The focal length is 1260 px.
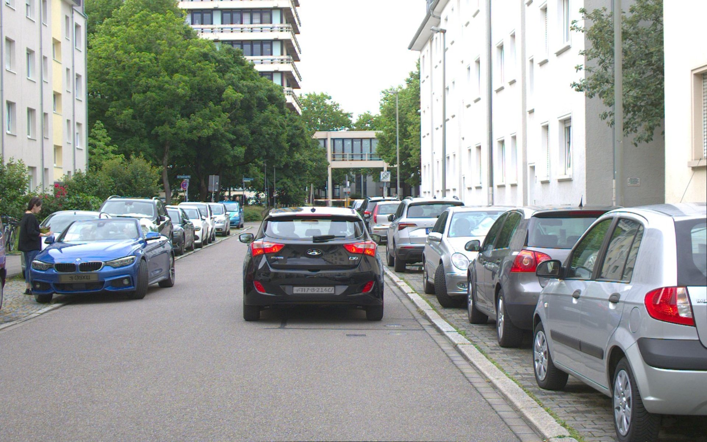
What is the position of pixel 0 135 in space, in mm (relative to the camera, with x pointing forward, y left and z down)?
(51591, 14355, -3302)

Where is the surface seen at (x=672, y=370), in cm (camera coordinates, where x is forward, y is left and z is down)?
(715, -182, 87)

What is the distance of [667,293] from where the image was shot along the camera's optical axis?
728 cm

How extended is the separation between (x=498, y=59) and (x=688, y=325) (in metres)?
36.3

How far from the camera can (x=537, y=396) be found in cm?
982

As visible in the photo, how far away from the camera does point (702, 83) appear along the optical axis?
19921 millimetres

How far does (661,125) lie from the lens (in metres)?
24.2

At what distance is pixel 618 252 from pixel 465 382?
2.72m

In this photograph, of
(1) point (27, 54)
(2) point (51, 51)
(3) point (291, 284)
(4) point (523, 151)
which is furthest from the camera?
(2) point (51, 51)

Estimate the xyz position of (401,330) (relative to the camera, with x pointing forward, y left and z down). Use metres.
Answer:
(15.07, -0.60, 1.36)

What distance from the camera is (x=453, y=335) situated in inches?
576

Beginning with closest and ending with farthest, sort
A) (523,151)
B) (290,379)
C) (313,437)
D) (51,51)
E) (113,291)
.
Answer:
(313,437), (290,379), (113,291), (523,151), (51,51)

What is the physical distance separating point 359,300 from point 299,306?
73 centimetres

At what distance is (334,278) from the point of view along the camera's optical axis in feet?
49.6

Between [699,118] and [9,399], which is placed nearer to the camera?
[9,399]

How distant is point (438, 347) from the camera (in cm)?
1329

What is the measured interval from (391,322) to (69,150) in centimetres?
5294

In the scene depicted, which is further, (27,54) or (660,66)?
(27,54)

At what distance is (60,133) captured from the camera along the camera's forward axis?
2478 inches

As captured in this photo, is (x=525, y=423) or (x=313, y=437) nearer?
(x=313, y=437)

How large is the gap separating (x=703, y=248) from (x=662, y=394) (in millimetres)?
861

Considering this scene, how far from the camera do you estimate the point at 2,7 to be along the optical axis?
51.9m

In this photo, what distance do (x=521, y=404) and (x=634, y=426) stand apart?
6.48ft
